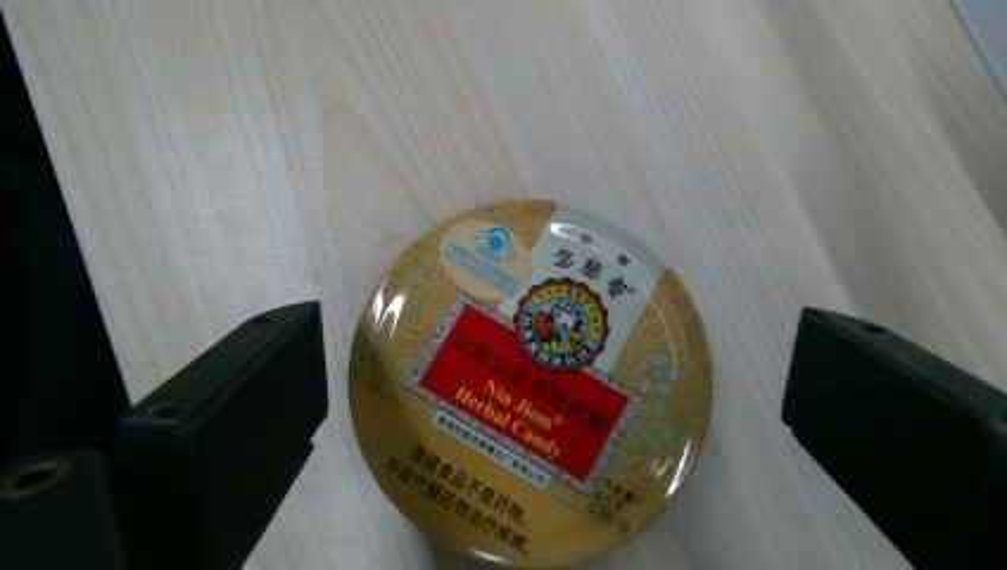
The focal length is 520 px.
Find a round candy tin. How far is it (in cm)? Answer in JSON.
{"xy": [533, 374], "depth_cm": 9.9}
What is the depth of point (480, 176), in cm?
12.7
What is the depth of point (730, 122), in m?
0.13
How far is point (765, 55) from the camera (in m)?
0.13
